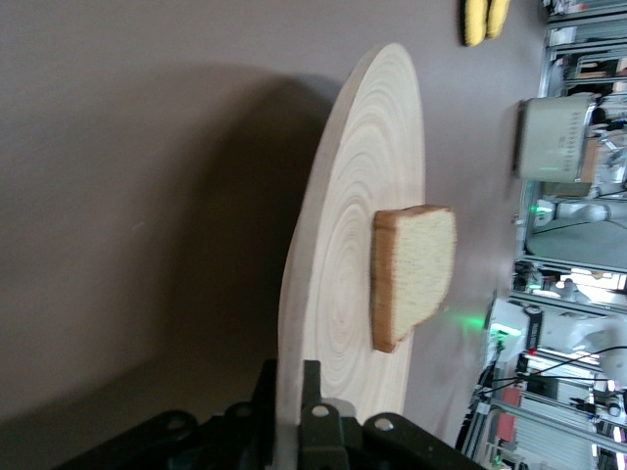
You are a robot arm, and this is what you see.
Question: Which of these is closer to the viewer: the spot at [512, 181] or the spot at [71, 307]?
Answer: The spot at [71, 307].

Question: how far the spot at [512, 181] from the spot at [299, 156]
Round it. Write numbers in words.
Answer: One hundred twenty-one centimetres.

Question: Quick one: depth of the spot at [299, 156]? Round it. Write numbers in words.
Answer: Twenty-three centimetres.

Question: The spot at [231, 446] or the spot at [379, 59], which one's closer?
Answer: The spot at [231, 446].

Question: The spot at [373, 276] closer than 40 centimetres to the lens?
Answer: Yes.

